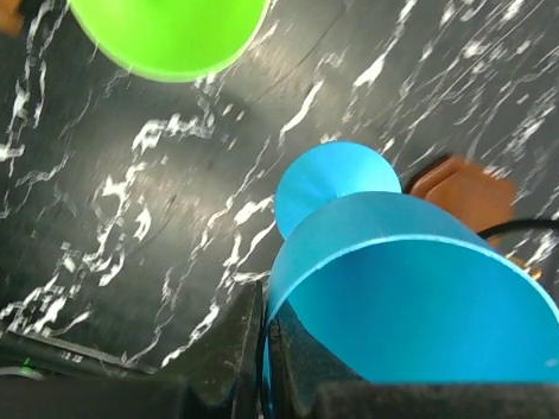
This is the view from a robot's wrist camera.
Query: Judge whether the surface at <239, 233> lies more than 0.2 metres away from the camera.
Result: Yes
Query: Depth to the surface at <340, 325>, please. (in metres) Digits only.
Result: 0.180
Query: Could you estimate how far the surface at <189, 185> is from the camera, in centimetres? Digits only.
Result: 39.2
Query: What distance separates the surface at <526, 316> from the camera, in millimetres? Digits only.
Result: 131
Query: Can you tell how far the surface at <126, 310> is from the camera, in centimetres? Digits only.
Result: 41.6
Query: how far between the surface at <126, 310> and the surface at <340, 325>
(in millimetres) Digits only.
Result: 290
